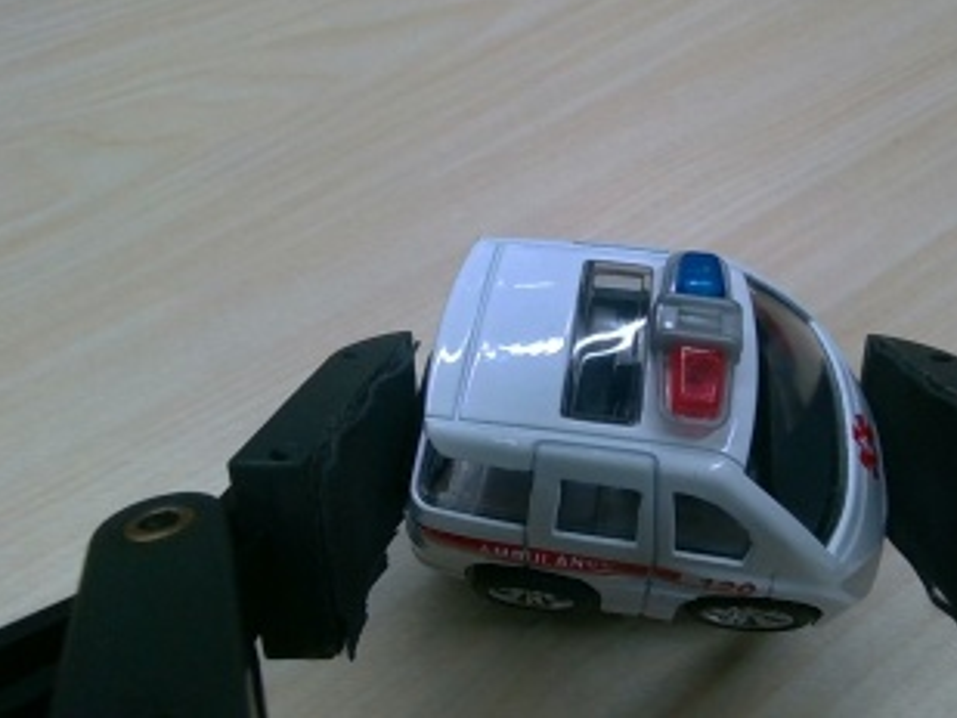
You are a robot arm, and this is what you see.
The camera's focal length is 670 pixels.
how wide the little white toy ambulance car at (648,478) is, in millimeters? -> Looks like 55 millimeters.
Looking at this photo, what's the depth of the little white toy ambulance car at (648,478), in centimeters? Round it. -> It's about 7 centimeters away.
